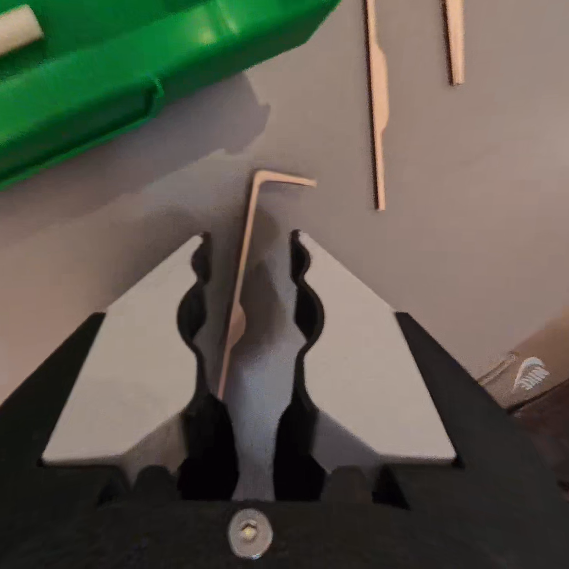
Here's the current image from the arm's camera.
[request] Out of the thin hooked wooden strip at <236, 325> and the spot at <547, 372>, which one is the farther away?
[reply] spot at <547, 372>
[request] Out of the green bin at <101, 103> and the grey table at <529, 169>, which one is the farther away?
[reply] grey table
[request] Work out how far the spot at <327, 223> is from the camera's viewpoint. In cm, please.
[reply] 17.9
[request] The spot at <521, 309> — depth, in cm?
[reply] 22.9
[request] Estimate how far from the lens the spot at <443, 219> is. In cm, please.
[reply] 20.2
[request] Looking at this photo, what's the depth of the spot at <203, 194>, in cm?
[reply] 15.6
